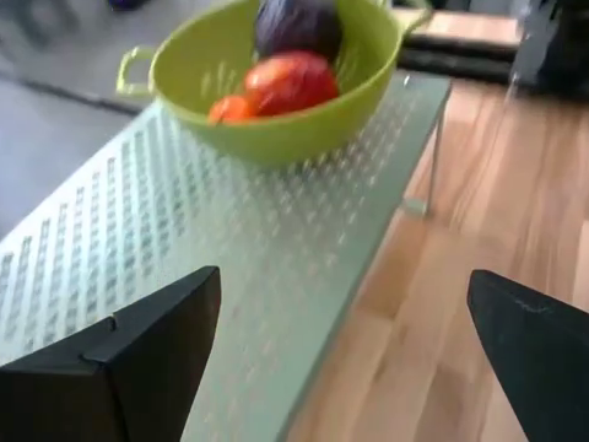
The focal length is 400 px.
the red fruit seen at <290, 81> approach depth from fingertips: 141 mm
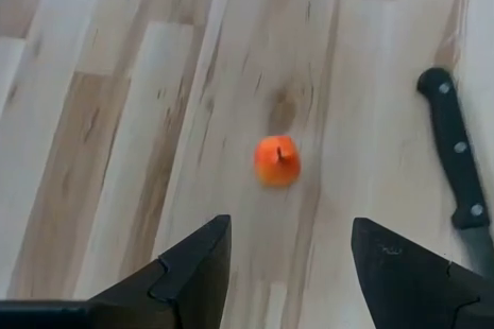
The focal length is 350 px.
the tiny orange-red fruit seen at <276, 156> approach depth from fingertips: 96 mm
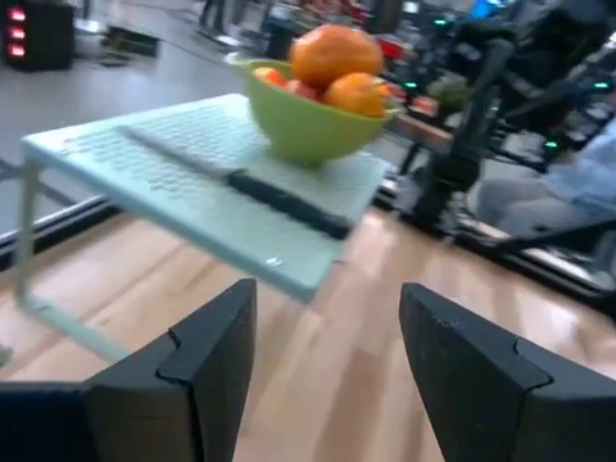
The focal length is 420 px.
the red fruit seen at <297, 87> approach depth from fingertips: 310 mm
